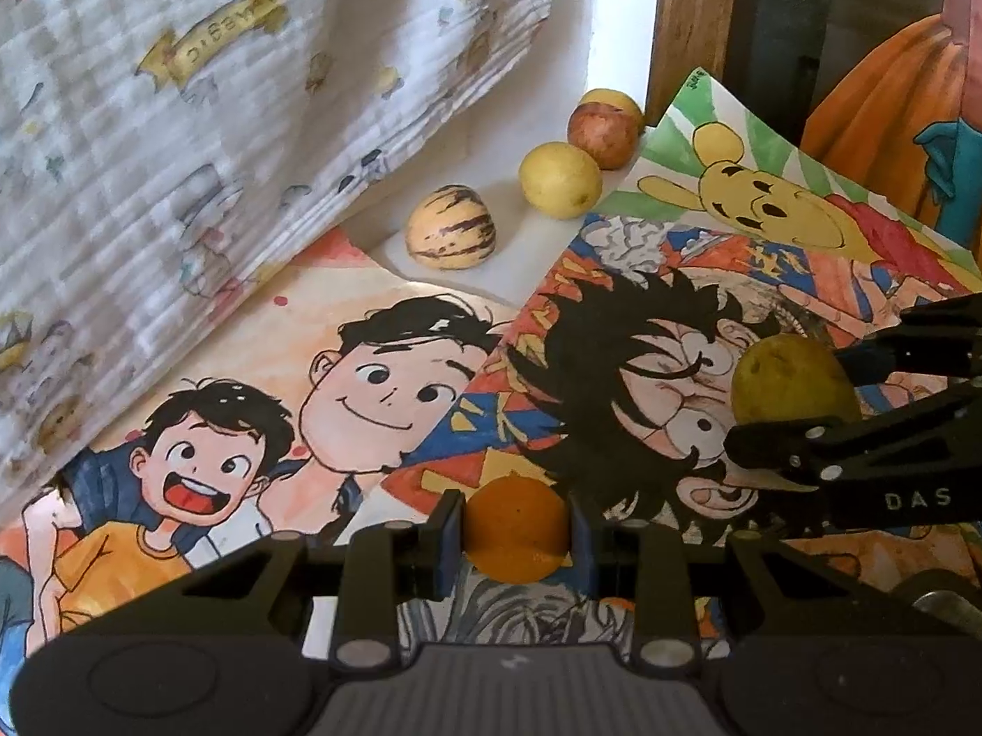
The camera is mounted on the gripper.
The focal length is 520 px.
**Am I right that the yellow fruit seen at [559, 178] is wider than 3.4 cm?**
yep

